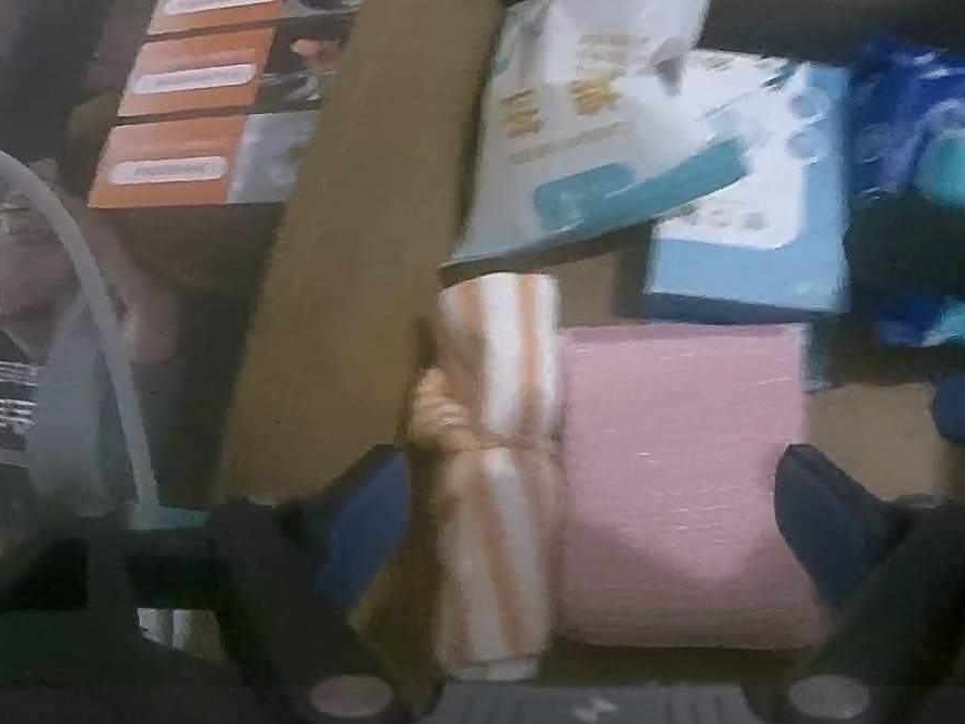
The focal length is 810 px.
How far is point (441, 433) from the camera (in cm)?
24.4
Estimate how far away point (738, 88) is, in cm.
31.3
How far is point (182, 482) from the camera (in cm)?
33.5
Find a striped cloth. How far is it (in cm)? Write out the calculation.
Pixel: (490, 401)
Opposite edges: (440, 477), (559, 475)
Size in the image = sqrt((559 - 440)^2 + (477 - 475)^2) = 119 px
Real size ≈ 3.6 cm
Distance from the camera = focal length * real size / size in the image = 810 * 3.6 / 119 = 24.5 cm
